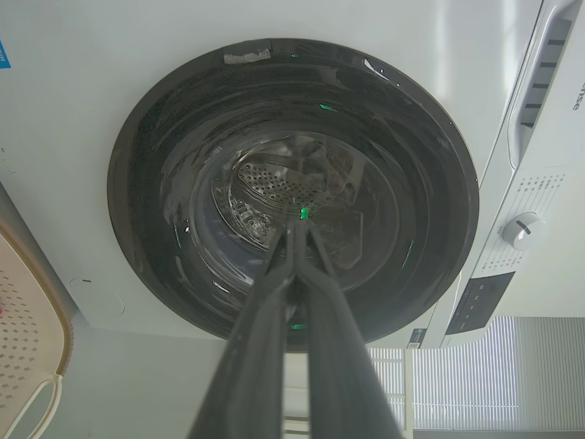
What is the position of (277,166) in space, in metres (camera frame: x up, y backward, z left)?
(0.081, -0.453, 0.023)

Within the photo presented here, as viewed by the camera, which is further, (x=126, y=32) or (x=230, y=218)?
(x=230, y=218)

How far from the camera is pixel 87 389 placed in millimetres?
712

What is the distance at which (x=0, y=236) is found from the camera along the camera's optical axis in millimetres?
375

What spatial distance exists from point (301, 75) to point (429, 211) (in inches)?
9.53

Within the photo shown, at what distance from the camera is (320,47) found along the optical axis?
0.300 metres

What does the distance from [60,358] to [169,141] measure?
382mm

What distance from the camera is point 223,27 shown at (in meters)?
0.316

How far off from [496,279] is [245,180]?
0.487 m

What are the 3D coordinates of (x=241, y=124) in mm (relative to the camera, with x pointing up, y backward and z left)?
(117, -365, 63)

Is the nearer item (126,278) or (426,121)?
(426,121)

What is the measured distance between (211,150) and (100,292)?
42.7 centimetres

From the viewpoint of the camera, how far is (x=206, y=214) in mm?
489

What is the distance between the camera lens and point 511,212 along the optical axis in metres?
0.436

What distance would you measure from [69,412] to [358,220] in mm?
759

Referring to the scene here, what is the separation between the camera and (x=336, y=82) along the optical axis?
0.315m

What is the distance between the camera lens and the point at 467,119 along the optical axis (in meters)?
0.348

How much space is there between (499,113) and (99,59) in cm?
48.5

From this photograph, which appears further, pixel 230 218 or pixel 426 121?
pixel 230 218

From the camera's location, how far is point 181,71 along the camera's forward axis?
319 mm

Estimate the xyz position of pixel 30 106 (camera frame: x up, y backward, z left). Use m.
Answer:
(0.152, -0.394, 0.354)
